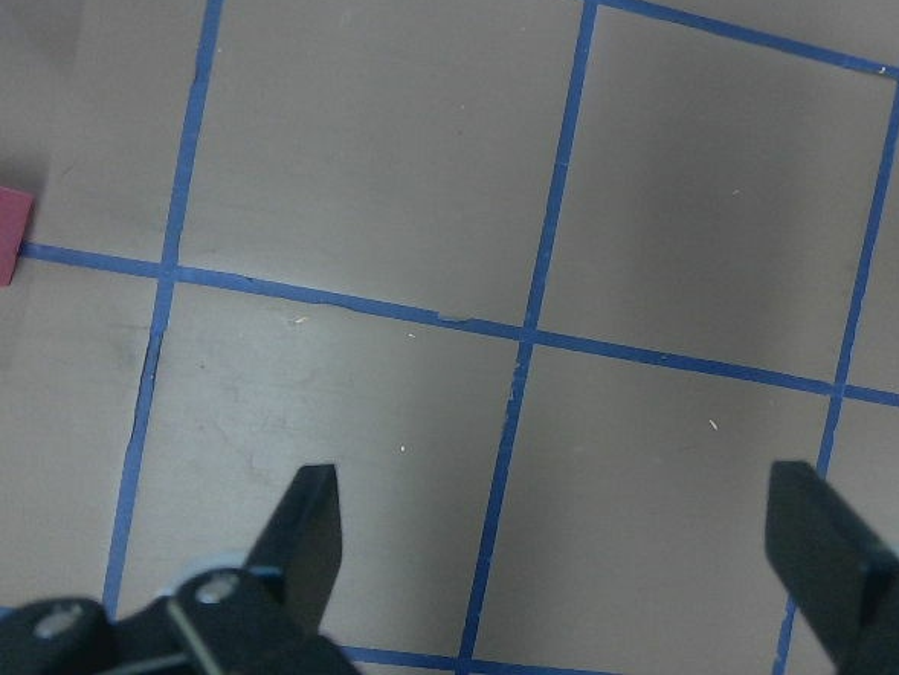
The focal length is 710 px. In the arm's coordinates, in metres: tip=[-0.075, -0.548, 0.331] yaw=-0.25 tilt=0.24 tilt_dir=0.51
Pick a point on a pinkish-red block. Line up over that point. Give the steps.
Pinkish-red block: pixel (16, 202)
Where the gripper would land: (446, 344)
Offset right in the image ~ -0.256 m
Offset up in the image ~ 0.095 m
Image right, in the arm's axes = (cos(yaw), sin(yaw)) = (cos(-0.25), sin(-0.25)) = (0.969, -0.247)
Image up, in the arm's axes = (-sin(yaw), cos(yaw)) = (0.247, 0.969)
Move = offset right * image right + offset up * image up = -0.256 * (0.969, -0.247) + 0.095 * (0.247, 0.969) = (-0.225, 0.155) m
Goal = tip + move = (-0.075, -0.548) + (-0.225, 0.155) = (-0.300, -0.393) m
Length of the move = sqrt((-0.225)**2 + 0.155**2) = 0.273 m
Lined up before moving (within 0.02 m)? 0.273 >= 0.02, so no
